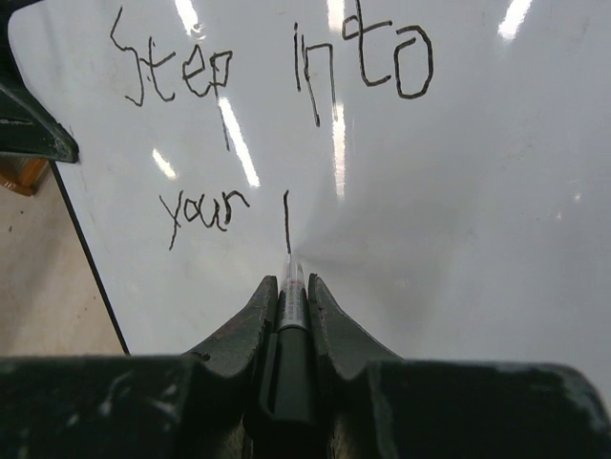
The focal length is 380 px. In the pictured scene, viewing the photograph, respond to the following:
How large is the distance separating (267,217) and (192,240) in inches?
2.51

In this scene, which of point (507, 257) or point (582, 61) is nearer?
point (582, 61)

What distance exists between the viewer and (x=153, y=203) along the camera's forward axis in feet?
0.840

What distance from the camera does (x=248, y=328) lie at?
9.4cm

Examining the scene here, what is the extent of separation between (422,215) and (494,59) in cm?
7.6

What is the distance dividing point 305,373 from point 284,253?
15.0cm

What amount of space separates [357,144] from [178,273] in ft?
0.535

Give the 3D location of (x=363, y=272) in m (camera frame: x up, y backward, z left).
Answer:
(-0.023, -0.216, -0.033)

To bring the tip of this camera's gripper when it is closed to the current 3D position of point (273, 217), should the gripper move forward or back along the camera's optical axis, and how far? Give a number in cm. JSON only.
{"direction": "forward", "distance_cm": 7.6}

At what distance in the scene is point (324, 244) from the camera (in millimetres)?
219

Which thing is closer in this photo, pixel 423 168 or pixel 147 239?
pixel 423 168

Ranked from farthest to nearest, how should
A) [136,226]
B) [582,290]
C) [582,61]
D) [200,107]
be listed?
[136,226], [200,107], [582,290], [582,61]

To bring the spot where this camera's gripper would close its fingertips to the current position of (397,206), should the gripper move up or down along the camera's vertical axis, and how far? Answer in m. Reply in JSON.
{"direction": "up", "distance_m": 0.034}

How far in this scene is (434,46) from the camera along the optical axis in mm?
162

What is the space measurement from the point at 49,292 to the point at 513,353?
49.0 centimetres

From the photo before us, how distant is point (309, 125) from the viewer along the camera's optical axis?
19.6 cm

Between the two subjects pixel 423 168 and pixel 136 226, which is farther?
pixel 136 226

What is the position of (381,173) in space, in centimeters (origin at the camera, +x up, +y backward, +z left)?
(3.0, -19.2, -3.9)

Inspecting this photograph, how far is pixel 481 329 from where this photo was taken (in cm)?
20.1

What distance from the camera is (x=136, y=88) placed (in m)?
0.225

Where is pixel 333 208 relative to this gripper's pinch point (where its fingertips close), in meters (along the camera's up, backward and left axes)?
(0.033, -0.060, -0.019)

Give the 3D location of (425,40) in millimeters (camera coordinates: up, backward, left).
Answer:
(84, -163, -53)

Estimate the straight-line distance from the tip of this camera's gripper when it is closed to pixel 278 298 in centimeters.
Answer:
2.0

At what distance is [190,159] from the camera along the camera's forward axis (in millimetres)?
231

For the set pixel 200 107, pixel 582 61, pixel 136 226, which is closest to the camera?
pixel 582 61

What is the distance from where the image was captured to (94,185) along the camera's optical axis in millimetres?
270
